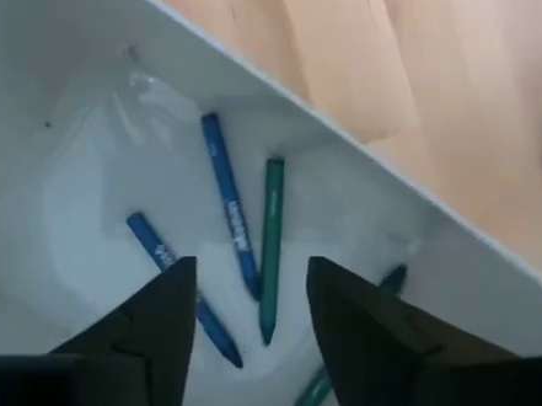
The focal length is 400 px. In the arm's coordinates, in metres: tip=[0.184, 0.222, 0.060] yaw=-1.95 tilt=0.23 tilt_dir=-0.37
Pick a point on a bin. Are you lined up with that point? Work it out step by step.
Bin: pixel (28, 164)
Going straight down, the gripper lands at: (245, 224)
Offset right in the picture ≈ -0.098 m
Offset up in the picture ≈ 0.027 m
Picture right, in the arm's axes = (cos(yaw), sin(yaw)) = (cos(-1.95), sin(-1.95)) = (-0.370, -0.929)
Picture up, in the arm's axes = (-sin(yaw), cos(yaw)) = (0.929, -0.370)
Move = offset right × picture right + offset up × picture up = -0.098 × (-0.370, -0.929) + 0.027 × (0.929, -0.370) = (0.061, 0.081) m
Target = tip + move = (0.184, 0.222) + (0.061, 0.081) = (0.245, 0.303) m
Length of the move = √(0.061² + 0.081²) = 0.101 m
Lined up (within 0.02 m)? 0.101 ≥ 0.02, so no
